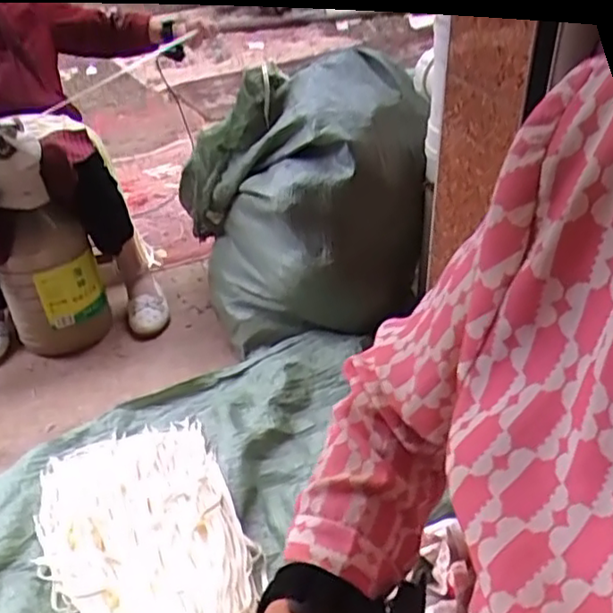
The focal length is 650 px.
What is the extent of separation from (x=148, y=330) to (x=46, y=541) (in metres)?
0.66

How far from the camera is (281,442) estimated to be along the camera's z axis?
1.11 meters

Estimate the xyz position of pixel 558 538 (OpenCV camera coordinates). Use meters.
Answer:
(0.099, 0.091, 0.258)

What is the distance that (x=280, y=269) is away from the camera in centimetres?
124.2

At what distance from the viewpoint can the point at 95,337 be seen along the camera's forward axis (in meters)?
1.53

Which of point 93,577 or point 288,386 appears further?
point 288,386

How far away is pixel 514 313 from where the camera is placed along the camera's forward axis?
284 millimetres

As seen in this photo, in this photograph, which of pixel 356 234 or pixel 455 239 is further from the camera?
pixel 356 234

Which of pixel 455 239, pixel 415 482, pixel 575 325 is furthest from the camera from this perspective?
pixel 455 239

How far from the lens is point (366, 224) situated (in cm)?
120.8

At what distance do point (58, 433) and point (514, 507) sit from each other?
113.9cm

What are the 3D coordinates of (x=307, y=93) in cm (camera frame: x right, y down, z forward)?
(0.2, -39.1, 120.0)

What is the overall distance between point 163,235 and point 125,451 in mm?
1214

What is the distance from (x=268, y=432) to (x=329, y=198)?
42.3 centimetres

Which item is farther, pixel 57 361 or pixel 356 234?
pixel 57 361

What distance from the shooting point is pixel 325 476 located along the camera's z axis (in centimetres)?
40.1

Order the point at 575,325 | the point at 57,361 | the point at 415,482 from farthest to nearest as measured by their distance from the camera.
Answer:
the point at 57,361 > the point at 415,482 > the point at 575,325

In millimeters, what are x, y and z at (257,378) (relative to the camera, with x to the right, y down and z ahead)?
(-95, 140, 1274)

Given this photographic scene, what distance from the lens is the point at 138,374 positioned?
1.42 m

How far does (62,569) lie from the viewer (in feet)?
2.98

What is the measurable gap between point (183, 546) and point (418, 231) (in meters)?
0.75

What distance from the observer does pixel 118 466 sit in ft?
3.40

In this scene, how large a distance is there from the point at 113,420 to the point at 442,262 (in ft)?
2.18
